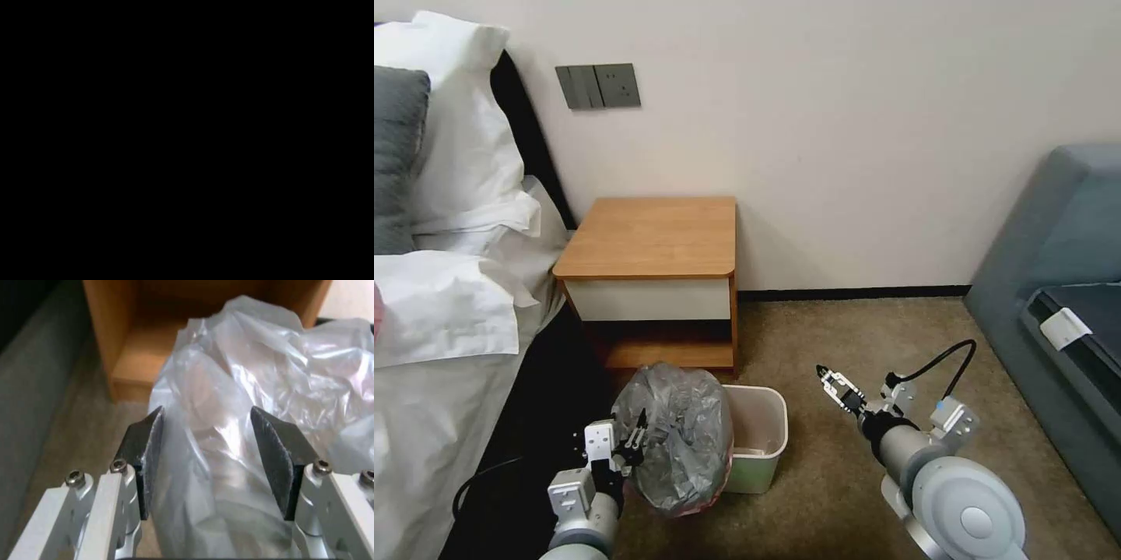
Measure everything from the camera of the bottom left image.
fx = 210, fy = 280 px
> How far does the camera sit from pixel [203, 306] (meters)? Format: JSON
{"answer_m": 0.604}
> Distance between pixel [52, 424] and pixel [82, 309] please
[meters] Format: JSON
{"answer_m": 0.242}
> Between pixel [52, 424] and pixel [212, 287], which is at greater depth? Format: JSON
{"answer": "pixel [212, 287]"}
